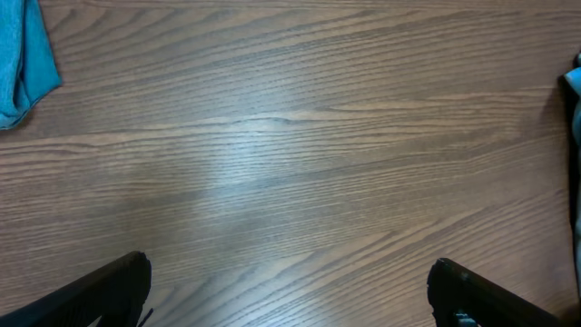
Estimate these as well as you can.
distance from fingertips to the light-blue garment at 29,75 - 29.9 centimetres
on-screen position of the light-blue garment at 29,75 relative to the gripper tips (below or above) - above
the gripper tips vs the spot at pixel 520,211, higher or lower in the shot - lower
